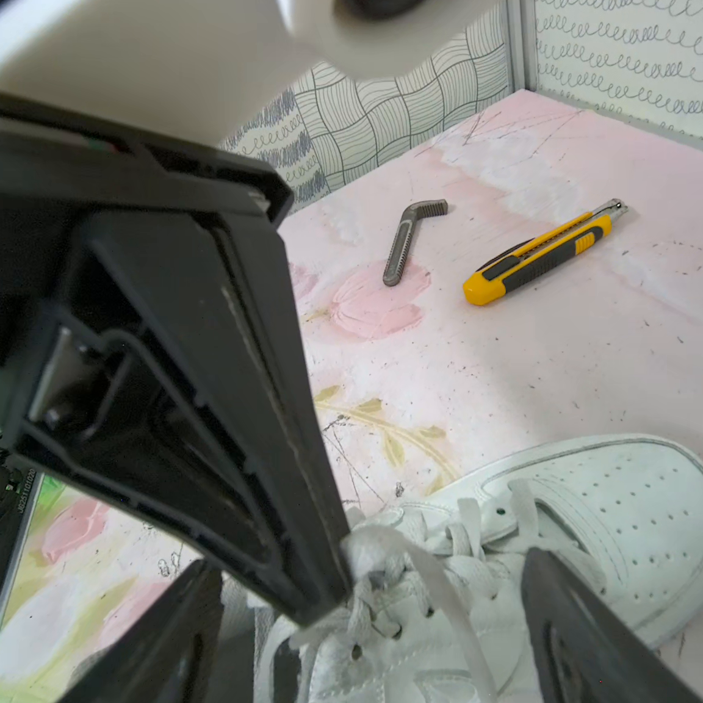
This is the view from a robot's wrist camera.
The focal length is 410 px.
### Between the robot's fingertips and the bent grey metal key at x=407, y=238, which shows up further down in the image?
the robot's fingertips

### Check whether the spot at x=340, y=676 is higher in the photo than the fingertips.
no

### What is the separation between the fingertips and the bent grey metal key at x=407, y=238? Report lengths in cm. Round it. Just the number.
38

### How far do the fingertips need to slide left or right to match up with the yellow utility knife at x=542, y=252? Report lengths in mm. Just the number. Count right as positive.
144

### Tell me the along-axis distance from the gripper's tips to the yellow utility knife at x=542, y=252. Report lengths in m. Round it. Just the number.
0.28

